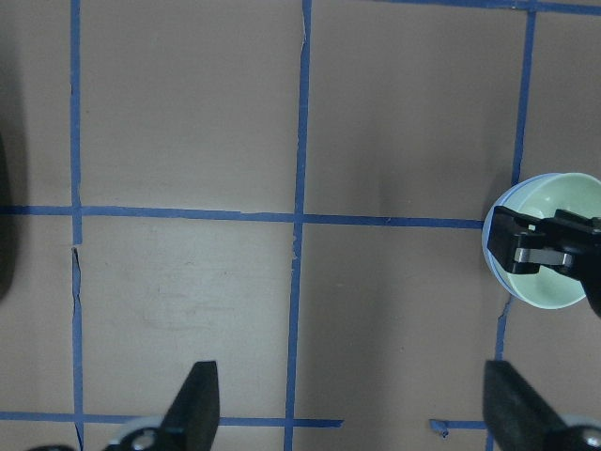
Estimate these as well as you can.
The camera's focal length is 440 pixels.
How far away does pixel 420,367 sit from the point where this was shot, in millimeters?
Answer: 520
Estimate the distance between the camera and pixel 442,55. Report lengths in millimeters.
Answer: 465
Depth to pixel 209,117, please. Report lengths in millimeters.
Answer: 469
Estimate the true distance between pixel 420,367 and pixel 331,190. Report lengths in millimeters.
Answer: 236
Estimate the distance between the camera and pixel 330,242. Report lengths in millimeters.
Answer: 494
